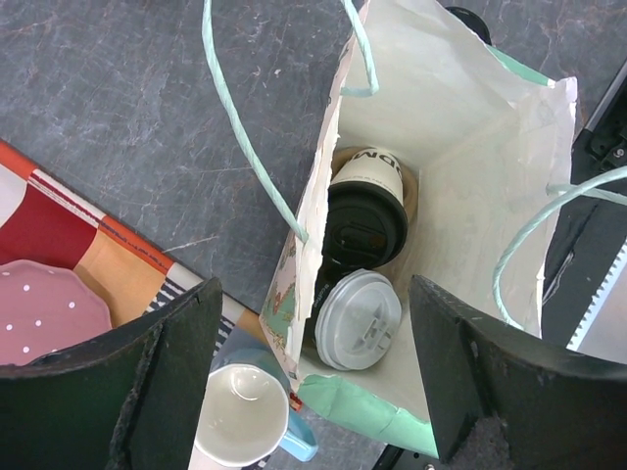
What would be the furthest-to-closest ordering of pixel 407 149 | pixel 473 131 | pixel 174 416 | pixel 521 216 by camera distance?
pixel 407 149 → pixel 473 131 → pixel 521 216 → pixel 174 416

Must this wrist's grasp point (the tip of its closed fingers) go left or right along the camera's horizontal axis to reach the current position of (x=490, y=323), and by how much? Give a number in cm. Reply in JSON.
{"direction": "right", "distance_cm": 4.5}

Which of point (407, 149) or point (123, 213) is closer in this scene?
point (407, 149)

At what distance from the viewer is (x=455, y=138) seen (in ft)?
1.004

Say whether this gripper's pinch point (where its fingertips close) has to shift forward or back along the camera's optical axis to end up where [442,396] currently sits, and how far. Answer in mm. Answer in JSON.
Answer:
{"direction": "back", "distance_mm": 40}

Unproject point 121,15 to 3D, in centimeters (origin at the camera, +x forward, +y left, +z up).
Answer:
(45.9, 23.8, 26.7)

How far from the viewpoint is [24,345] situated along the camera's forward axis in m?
0.403

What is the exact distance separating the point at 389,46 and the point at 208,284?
18.6 centimetres

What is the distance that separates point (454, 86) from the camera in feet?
0.837

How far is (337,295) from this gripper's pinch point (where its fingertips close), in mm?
163

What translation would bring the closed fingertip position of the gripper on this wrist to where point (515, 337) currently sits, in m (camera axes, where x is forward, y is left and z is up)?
(-0.061, -0.047, -0.005)

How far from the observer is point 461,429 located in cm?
9.6

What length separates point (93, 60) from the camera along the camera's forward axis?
451mm

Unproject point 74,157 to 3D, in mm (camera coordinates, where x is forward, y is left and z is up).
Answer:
(437, 281, 91)

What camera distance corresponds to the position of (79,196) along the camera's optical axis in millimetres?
434

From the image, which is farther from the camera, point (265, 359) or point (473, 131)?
point (265, 359)

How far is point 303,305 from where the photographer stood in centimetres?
17.6

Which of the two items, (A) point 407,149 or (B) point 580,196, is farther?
(B) point 580,196

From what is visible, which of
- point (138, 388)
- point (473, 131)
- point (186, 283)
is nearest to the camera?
point (138, 388)

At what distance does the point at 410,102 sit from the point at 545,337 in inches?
13.15

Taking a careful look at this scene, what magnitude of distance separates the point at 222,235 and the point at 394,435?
31.1cm

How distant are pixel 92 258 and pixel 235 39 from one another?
12.09 inches

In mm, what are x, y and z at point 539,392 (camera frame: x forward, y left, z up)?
(62, -36, -25)

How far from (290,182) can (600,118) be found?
0.403 metres

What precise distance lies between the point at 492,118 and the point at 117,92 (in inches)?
16.27

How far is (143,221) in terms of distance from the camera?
435 millimetres

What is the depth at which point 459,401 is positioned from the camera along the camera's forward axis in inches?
3.78
